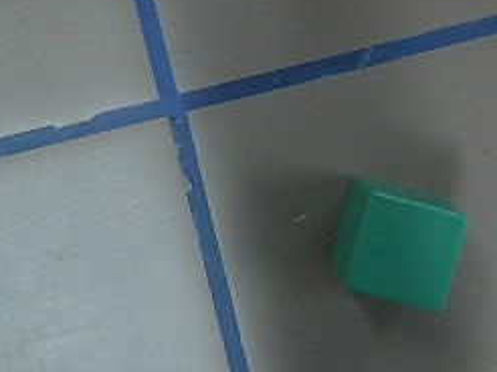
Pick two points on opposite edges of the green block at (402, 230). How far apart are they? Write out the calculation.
Real size ~ 5.2 cm
Edge pixels: (384, 299), (412, 193)
Size in the image = sqrt((412 - 384)**2 + (299 - 193)**2) = 110 px
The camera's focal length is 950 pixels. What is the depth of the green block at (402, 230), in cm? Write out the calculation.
Depth = focal length * real size / size in the image = 950 * 5.2 / 110 = 44.9 cm
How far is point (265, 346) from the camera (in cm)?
50.9
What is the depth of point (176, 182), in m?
0.498
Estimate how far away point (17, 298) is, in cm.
50.6
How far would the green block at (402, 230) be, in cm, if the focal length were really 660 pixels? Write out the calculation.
Depth = focal length * real size / size in the image = 660 * 5.2 / 110 = 31.2 cm
